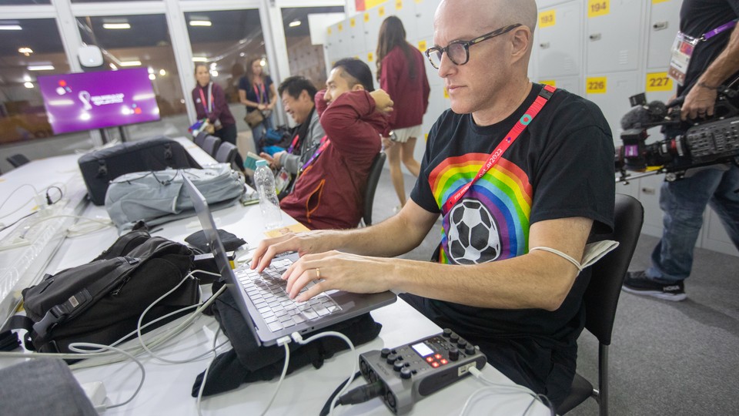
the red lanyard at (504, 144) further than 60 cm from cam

Yes

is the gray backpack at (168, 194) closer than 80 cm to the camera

No

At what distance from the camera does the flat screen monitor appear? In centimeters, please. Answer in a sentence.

I'd estimate 467.9 cm.

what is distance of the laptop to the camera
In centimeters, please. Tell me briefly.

About 93.1 cm from the camera.

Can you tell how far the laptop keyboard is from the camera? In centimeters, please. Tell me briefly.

91.5 cm, roughly.

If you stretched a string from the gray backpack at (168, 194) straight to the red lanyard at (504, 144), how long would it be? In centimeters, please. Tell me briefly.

Roughly 118.8 cm.

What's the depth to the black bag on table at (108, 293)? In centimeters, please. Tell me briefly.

Looks like 96.9 cm.

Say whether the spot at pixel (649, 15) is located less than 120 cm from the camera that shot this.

No

